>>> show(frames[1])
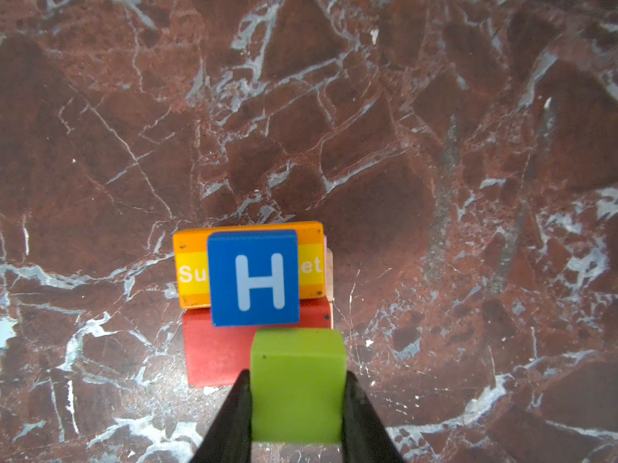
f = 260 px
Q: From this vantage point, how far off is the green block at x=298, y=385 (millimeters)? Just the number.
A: 81
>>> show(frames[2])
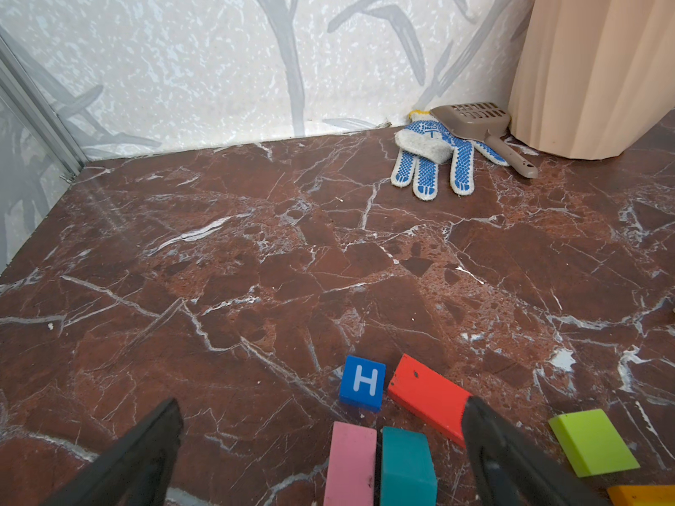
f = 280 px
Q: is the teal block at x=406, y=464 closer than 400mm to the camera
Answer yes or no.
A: yes
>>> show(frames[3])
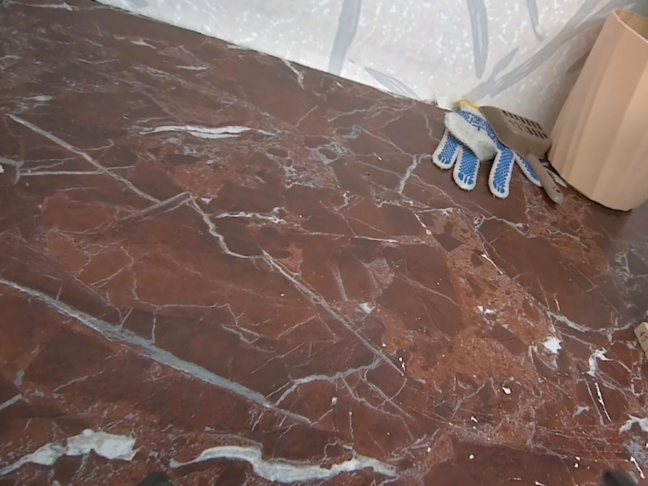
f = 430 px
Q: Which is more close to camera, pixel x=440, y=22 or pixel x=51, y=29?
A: pixel x=51, y=29
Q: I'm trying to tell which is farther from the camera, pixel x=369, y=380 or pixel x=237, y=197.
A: pixel x=237, y=197
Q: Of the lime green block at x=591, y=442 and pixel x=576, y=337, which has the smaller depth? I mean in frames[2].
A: lime green block at x=591, y=442
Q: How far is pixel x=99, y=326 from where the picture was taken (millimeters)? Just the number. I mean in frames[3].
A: 286
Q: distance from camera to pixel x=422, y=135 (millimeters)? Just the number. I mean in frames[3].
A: 547
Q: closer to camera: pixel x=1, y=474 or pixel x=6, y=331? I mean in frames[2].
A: pixel x=1, y=474
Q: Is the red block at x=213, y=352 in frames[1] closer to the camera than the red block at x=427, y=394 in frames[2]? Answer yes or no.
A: yes
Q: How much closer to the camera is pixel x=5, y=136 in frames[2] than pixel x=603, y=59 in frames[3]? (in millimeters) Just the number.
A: 114
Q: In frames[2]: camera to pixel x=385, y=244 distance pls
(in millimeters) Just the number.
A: 314
